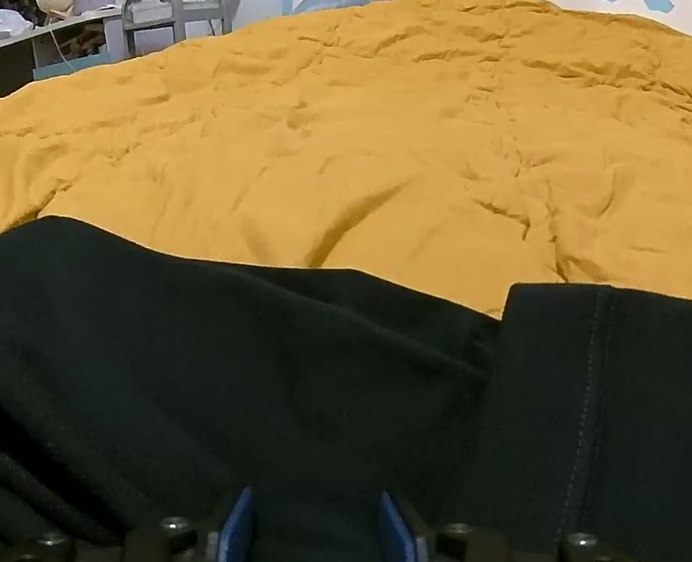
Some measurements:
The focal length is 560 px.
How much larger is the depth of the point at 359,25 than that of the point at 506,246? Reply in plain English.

0.951 m behind.

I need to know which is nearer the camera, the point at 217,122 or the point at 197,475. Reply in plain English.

the point at 197,475

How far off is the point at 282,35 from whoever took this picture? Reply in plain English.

Its depth is about 1.142 m.

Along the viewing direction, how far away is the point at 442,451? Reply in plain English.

About 0.142 m.

